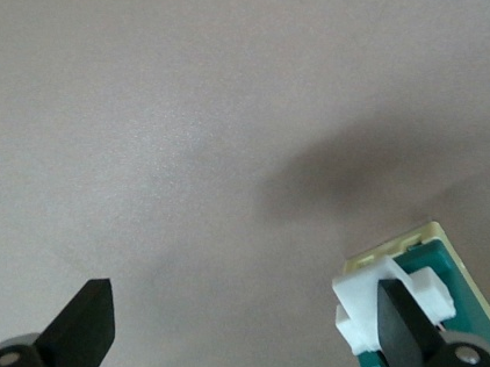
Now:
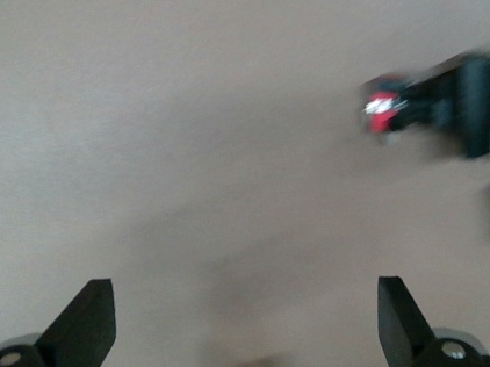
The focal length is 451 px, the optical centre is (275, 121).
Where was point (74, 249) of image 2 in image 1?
[135, 96]
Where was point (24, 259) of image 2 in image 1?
[76, 132]
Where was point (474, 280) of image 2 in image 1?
out of view
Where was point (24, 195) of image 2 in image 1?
[60, 38]
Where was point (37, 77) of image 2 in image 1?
out of view
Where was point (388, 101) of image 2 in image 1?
out of view
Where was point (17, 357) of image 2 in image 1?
on the gripper
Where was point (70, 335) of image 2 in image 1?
on the gripper
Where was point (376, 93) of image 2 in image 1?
out of view
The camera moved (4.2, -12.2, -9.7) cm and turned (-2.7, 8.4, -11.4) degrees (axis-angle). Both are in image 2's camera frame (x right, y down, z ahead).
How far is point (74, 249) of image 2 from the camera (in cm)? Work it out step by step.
Match in image 1: (135, 96)
Lens distortion: small
Without the rotation = (135, 96) rotated by (2.7, -8.4, 11.4) degrees = (69, 37)
Shift in y = 37 - 249 = -212 px
Pixels from centre = 37 - 121 = -84 px
Depth = (focal length * move down - pixels from centre * move ahead) / shift = (451 * (-12.2) - (-84) * (-9.7)) / (-212) = (-5502.2 - 814.8) / (-212) = -6317 / (-212) = 29.8 cm
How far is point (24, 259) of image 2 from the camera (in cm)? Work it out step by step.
Match in image 1: (76, 132)
Lens distortion: small
Without the rotation = (76, 132) rotated by (2.7, -8.4, 11.4) degrees = (-5, 61)
Shift in y = 61 - 259 = -198 px
Pixels from centre = 61 - 121 = -60 px
Depth = (focal length * move down - pixels from centre * move ahead) / shift = (451 * (-12.2) - (-60) * (-9.7)) / (-198) = (-5502.2 - 582) / (-198) = -6084.2 / (-198) = 30.7 cm
